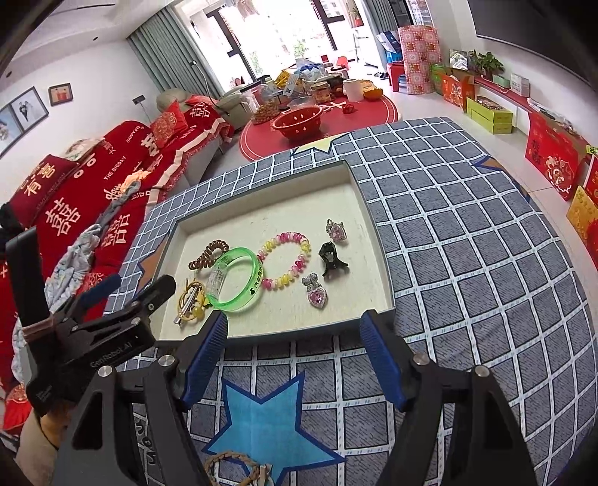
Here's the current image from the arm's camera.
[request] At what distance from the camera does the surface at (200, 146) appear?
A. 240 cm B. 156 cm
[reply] B
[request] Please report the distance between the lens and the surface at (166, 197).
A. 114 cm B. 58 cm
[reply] A
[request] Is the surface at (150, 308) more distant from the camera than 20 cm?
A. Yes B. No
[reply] B
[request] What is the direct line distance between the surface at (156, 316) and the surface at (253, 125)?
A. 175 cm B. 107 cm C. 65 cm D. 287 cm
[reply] B
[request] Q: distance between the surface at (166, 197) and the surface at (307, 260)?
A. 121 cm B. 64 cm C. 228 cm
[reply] A
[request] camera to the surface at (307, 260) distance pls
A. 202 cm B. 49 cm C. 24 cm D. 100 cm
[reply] C
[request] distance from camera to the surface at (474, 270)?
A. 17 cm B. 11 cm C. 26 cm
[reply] A
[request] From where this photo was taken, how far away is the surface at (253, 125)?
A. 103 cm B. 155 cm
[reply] A
